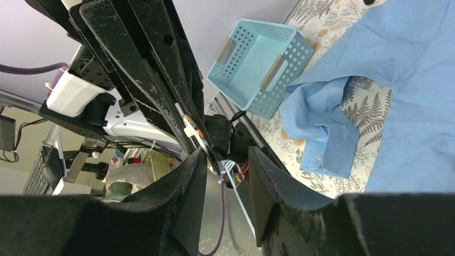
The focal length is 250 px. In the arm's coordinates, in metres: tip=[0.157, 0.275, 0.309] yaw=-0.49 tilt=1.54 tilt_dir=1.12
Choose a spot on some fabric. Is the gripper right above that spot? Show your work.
Fabric: pixel (403, 48)
Spot straight below the gripper: (419, 228)
Gap right in the picture ≈ 0.086 m (measured in the arm's xy plane; from this camera angle, the point appears left of the landing spot)
Gap up in the picture ≈ 0.255 m
Picture right, in the arm's axes = (cos(yaw), sin(yaw)) = (cos(-0.49), sin(-0.49)) = (0.882, -0.471)
Picture up, in the arm's axes = (-sin(yaw), cos(yaw)) = (0.471, 0.882)
Move = gap right × picture right + gap up × picture up = 0.086 × (0.882, -0.471) + 0.255 × (0.471, 0.882) = (0.196, 0.184) m
Goal = tip + move = (0.157, 0.275) + (0.196, 0.184) = (0.353, 0.459) m
Length of the move = √(0.196² + 0.184²) = 0.269 m
Lined up (within 0.02 m)? 0.269 ≥ 0.02, so no
